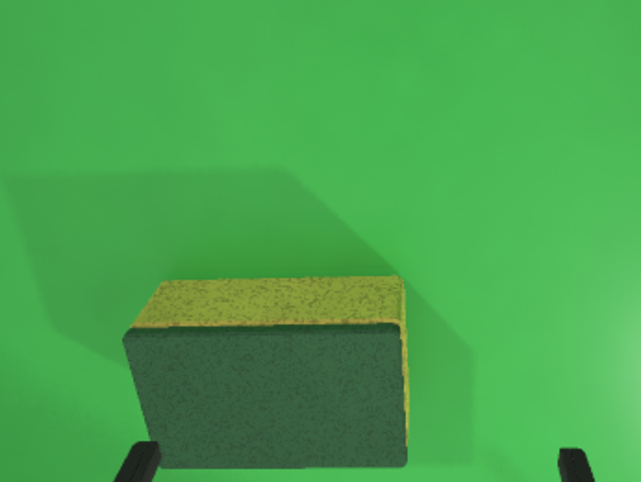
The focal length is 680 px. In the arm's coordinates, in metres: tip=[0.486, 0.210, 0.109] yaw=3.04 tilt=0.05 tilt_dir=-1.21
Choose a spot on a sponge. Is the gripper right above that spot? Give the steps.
Sponge: pixel (275, 373)
Spot straight below the gripper: (387, 226)
Offset right in the image ≈ -0.037 m
Offset up in the image ≈ -0.039 m
Image right, in the arm's axes = (cos(yaw), sin(yaw)) = (cos(3.04), sin(3.04)) = (-0.995, 0.101)
Image up, in the arm's axes = (-sin(yaw), cos(yaw)) = (-0.101, -0.995)
Move = offset right × image right + offset up × image up = -0.037 × (-0.995, 0.101) + (-0.039) × (-0.101, -0.995) = (0.041, 0.035) m
Goal = tip + move = (0.486, 0.210) + (0.041, 0.035) = (0.527, 0.245) m
Length of the move = √(0.041² + 0.035²) = 0.054 m
Lined up (within 0.02 m)? 0.054 ≥ 0.02, so no
